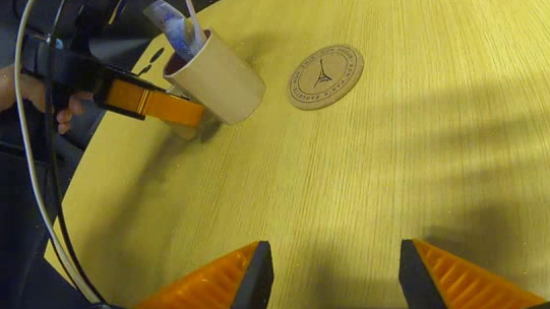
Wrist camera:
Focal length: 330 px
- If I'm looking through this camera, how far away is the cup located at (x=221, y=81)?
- 32.5 cm.
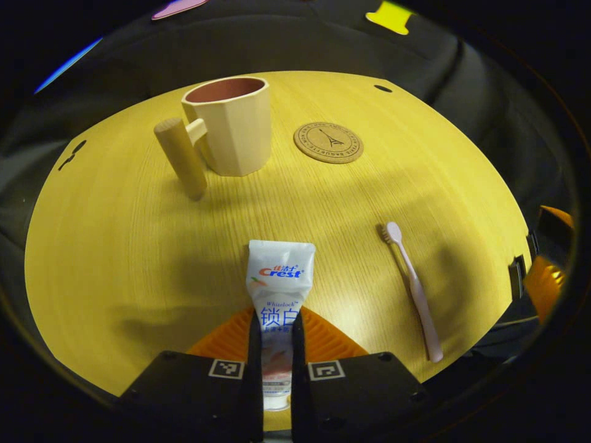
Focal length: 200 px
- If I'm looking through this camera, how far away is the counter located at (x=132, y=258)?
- 14.6 cm.
